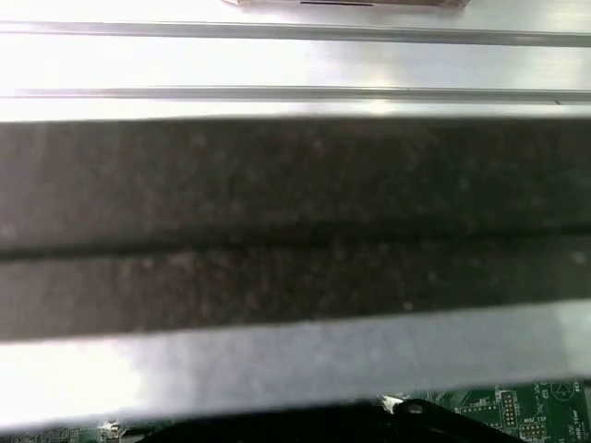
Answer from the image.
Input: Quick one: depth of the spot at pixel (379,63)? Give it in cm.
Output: 21.6 centimeters from the camera.
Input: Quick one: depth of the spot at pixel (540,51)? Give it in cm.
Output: 22.8 centimeters from the camera.
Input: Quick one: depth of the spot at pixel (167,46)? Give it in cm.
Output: 20.4 centimeters from the camera.
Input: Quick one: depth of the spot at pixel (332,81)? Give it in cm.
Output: 21.1 centimeters from the camera.
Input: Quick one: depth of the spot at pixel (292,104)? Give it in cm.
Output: 20.7 centimeters from the camera.
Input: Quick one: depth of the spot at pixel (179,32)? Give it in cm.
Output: 20.5 centimeters from the camera.
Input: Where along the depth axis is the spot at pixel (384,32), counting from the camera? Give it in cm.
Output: The depth is 21.8 centimeters.
